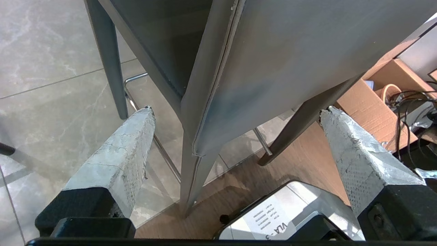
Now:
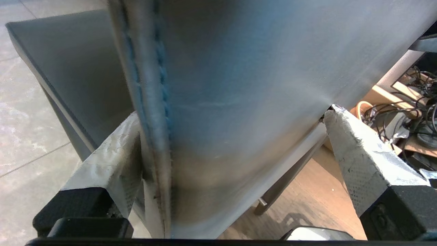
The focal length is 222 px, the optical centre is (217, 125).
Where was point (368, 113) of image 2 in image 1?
[394, 98]
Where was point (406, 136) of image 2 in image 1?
[427, 126]
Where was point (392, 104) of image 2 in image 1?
[423, 92]
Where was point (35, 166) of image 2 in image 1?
[66, 85]
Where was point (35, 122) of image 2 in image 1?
[68, 45]
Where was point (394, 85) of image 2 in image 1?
[432, 74]
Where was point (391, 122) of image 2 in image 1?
[415, 110]
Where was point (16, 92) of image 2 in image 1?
[53, 14]
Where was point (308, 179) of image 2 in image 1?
[314, 150]
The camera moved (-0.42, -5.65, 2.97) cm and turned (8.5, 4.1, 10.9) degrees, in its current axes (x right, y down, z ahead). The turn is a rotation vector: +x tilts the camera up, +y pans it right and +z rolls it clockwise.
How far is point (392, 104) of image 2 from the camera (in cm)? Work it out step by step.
Match in image 1: (423, 92)
Lens distortion: small
Corrected for the turn = (423, 92) rotated by (-8.5, -4.1, -10.9) degrees = (385, 92)
Parallax in y = 92 − 104 = -12 px
Pixels from centre = 92 − 125 = -33 px
Depth = (focal length × move down − pixels from centre × move ahead) ÷ parallax = (222 × (-5.65) − (-33) × 2.97) ÷ (-12) = (-1254.3 − (-98.01)) ÷ (-12) = -1156.29 ÷ (-12) = 96.4 cm
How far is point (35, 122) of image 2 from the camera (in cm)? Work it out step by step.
Match in image 1: (68, 45)
Lens distortion: small
Corrected for the turn = (68, 45) rotated by (-8.5, -4.1, -10.9) degrees = (39, 108)
Parallax in y = 108 − 122 = -14 px
Pixels from centre = 108 − 125 = -17 px
Depth = (focal length × move down − pixels from centre × move ahead) ÷ parallax = (222 × (-5.65) − (-17) × 2.97) ÷ (-14) = (-1254.3 − (-50.49)) ÷ (-14) = -1203.81 ÷ (-14) = 86.0 cm
